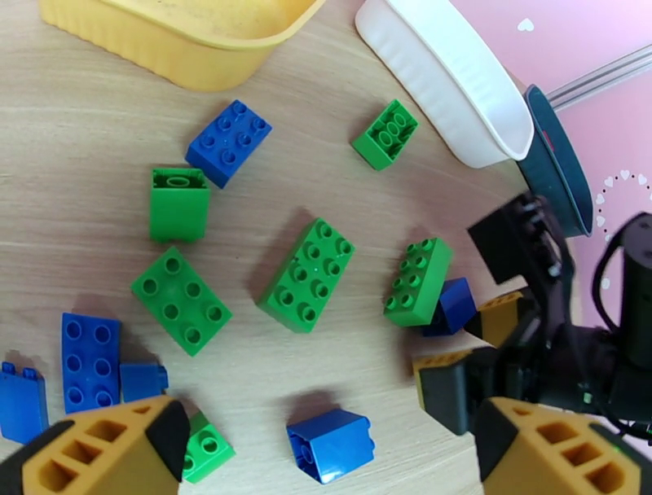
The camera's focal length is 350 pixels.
Prompt: Across and up/down, how far is the blue cube from where the TCP is pointing? (in meters) No need to be exact.
Response: Left by 0.00 metres, down by 0.09 metres

Prompt: how far in front of the tool tip is the blue cube, along the approach
(in meters) No need to be exact.
Response: 0.04 metres

Prompt: Along the approach vector, what's the offset from the TCP to the yellow bin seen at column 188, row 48? (in meters) No need to be exact.
Response: 0.13 metres

Prompt: which direction should the robot hand go, and how much, to face the yellow bin straight on
(in meters) No need to be exact.
Response: Left by 0.08 metres, up by 0.12 metres

